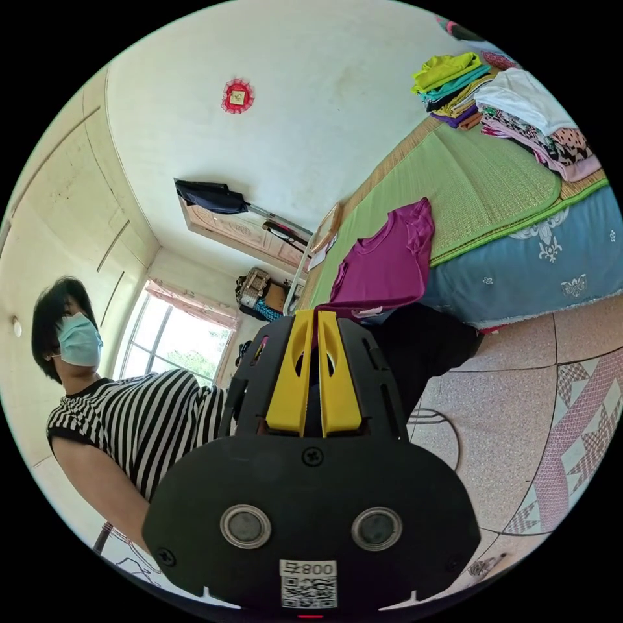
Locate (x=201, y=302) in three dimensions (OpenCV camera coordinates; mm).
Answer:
(-2326, -265, 3302)

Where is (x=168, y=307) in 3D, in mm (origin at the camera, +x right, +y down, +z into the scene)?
(-3258, -172, 3268)

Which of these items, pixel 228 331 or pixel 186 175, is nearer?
pixel 186 175

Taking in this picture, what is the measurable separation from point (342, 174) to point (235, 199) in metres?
1.134

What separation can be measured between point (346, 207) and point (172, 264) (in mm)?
3930

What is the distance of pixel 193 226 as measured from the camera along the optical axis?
243.7cm

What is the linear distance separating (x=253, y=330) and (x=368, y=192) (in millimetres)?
3304

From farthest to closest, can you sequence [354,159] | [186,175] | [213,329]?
[213,329] > [186,175] > [354,159]

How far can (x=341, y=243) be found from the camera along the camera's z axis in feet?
3.916

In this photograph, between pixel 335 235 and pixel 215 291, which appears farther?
pixel 215 291

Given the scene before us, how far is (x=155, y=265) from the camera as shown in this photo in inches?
120.15

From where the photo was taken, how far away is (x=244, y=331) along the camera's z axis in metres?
3.636

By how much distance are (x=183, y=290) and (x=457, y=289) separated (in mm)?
4298

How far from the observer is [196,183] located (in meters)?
1.471

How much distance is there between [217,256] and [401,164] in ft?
11.005

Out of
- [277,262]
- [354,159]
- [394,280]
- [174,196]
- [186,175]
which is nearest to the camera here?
[394,280]

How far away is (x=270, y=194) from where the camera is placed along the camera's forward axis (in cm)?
156.8

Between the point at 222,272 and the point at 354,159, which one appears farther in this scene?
the point at 222,272

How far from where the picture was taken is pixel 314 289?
4.414 feet

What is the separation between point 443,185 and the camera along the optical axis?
42.1 cm

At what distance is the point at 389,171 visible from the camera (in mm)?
855

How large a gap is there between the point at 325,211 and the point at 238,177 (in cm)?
95.9

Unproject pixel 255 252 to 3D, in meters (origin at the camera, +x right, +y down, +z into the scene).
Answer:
(-0.982, -1.045, 2.796)
